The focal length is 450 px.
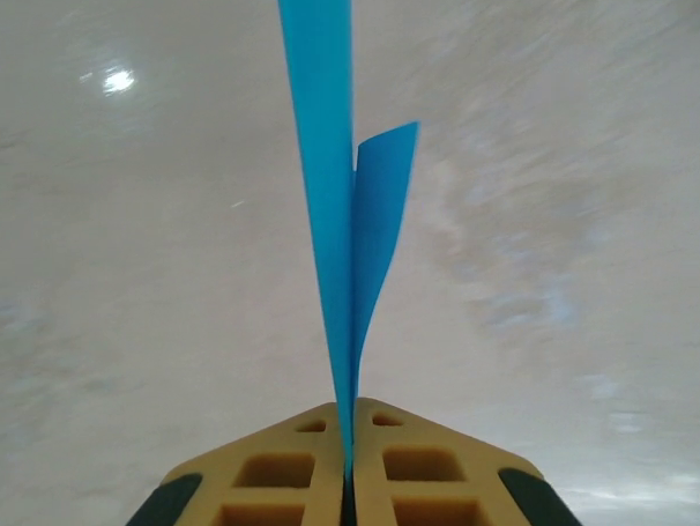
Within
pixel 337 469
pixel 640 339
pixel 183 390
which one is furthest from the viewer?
pixel 183 390

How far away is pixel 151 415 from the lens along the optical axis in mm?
264

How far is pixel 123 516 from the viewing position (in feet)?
0.875

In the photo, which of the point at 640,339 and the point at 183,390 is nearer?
the point at 640,339

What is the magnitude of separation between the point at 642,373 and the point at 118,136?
0.321m

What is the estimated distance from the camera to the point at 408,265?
24.6 cm

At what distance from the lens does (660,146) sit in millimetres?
230

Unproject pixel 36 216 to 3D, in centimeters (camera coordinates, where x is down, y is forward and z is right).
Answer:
(-2.9, 27.4, -19.5)

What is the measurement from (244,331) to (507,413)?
15.0cm

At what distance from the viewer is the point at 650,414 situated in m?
0.231

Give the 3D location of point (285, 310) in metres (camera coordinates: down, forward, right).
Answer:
(0.027, 0.254, -0.036)

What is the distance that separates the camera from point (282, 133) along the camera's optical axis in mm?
254

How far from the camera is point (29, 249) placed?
27.5 cm

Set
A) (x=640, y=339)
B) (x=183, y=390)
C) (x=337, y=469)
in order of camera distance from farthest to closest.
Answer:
(x=183, y=390), (x=640, y=339), (x=337, y=469)

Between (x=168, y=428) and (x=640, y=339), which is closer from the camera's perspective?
(x=640, y=339)

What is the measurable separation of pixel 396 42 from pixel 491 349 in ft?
0.575

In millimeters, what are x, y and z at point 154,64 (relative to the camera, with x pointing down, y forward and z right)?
(-119, 264, -118)

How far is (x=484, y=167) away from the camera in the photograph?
241mm

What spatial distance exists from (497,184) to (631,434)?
145mm

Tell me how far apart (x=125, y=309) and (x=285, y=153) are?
134 mm

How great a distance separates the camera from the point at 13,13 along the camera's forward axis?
10.90 inches

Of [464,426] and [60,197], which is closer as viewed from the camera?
[464,426]

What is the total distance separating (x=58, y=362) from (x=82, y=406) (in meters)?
0.031
